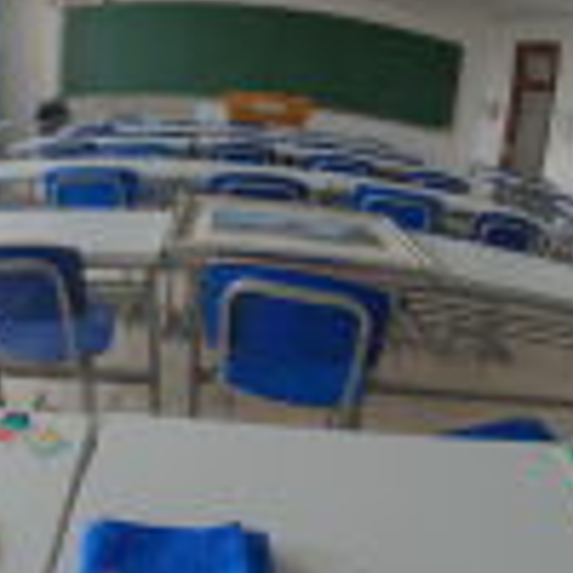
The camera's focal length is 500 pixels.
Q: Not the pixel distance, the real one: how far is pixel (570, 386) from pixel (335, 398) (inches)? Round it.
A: Around 80 inches.
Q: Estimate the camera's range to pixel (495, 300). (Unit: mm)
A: Roughly 1233 millimeters.
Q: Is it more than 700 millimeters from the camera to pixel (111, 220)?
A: Yes
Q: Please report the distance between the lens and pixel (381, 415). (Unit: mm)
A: Roughly 2012 millimeters.
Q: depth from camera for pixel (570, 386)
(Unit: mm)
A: Roughly 2495 millimeters from the viewpoint.
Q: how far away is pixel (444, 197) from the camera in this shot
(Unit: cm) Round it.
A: 245 centimeters from the camera.
